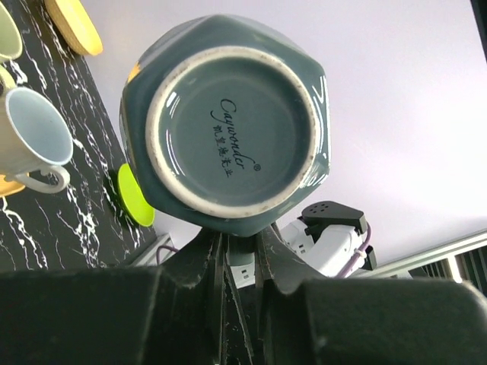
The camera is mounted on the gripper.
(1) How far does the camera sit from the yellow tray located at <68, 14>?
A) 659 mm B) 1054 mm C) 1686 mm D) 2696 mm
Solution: A
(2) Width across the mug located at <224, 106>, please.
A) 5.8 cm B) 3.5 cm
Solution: A
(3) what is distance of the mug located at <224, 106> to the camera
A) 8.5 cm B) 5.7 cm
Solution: A
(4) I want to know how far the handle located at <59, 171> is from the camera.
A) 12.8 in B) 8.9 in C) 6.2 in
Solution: A
